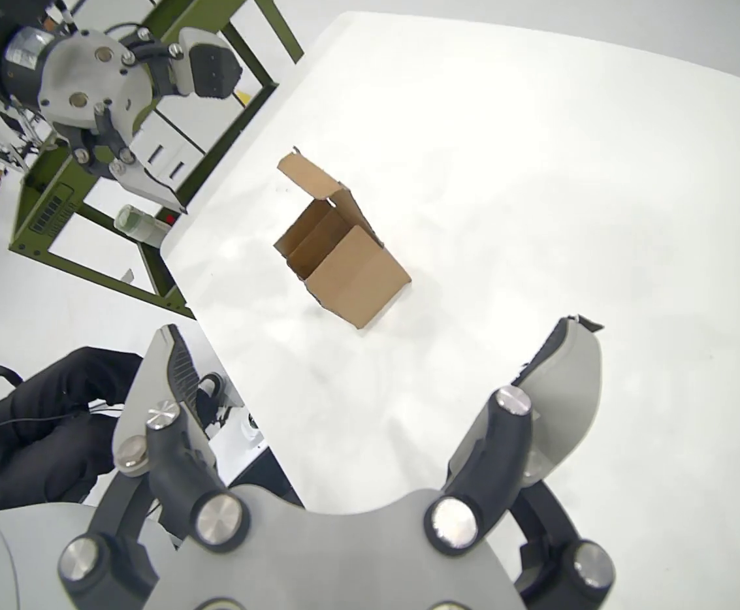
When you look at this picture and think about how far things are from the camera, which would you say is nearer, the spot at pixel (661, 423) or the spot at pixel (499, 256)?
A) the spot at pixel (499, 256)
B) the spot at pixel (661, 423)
B) the spot at pixel (661, 423)
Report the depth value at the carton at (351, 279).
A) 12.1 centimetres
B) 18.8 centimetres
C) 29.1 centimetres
C) 29.1 centimetres
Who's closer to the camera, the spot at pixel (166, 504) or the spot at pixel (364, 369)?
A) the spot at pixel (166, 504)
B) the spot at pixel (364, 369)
A) the spot at pixel (166, 504)
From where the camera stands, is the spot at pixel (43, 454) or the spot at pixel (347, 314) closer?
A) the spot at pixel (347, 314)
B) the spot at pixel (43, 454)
A) the spot at pixel (347, 314)
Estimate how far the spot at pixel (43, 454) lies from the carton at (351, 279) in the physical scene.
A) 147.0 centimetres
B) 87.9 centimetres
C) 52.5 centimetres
B) 87.9 centimetres
